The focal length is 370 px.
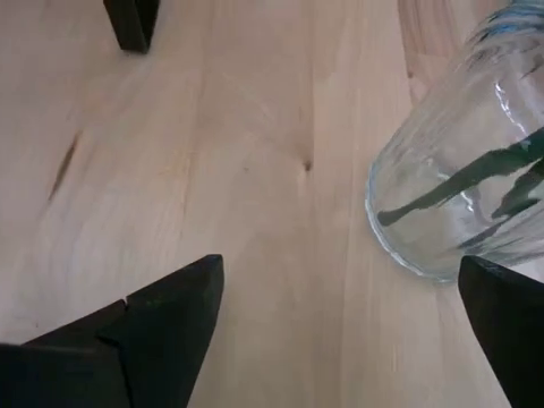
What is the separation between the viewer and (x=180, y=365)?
82mm

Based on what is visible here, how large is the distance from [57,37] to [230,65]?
0.071 meters

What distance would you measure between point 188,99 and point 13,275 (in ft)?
0.290

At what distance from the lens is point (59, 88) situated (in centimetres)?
14.8

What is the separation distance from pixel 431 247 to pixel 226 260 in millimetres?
71

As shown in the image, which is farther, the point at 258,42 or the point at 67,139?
the point at 258,42

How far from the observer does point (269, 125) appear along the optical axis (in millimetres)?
155

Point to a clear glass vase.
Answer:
(519,147)

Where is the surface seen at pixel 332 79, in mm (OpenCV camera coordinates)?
(29, -58, 171)

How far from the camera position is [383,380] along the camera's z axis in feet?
0.402

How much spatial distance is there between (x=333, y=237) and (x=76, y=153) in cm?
10.0

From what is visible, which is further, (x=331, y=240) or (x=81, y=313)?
(x=331, y=240)

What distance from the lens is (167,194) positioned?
137 millimetres

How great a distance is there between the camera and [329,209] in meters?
0.145

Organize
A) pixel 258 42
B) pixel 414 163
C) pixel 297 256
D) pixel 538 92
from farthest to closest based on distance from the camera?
pixel 258 42 → pixel 297 256 → pixel 414 163 → pixel 538 92

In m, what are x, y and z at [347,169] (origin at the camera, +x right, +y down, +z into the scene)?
(0.032, -0.015, 0.153)

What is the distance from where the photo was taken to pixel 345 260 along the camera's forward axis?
0.137m

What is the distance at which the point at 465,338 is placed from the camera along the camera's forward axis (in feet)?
0.435
